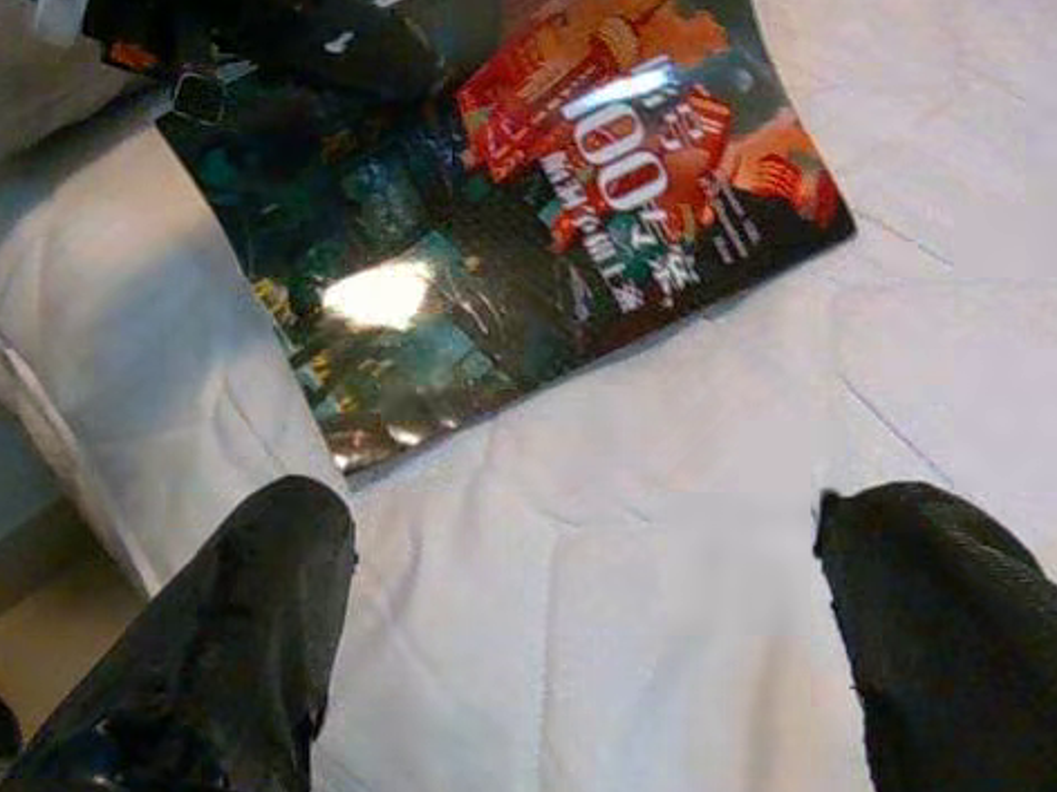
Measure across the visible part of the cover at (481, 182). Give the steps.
Actual size ≈ 19.6 cm
Endpoints: (256, 291), (762, 47)
Apparent size = √((762 − 256)² + (291 − 47)²) = 562 px
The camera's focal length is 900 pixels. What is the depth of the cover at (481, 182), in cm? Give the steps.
Depth = focal length × actual size / apparent size = 900 × 19.6 / 562 = 31.4 cm
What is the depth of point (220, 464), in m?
0.318
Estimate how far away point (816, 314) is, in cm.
29.2
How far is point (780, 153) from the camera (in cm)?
30.8
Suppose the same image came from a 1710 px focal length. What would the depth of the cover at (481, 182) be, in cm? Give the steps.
Depth = focal length × actual size / apparent size = 1710 × 19.6 / 562 = 59.6 cm
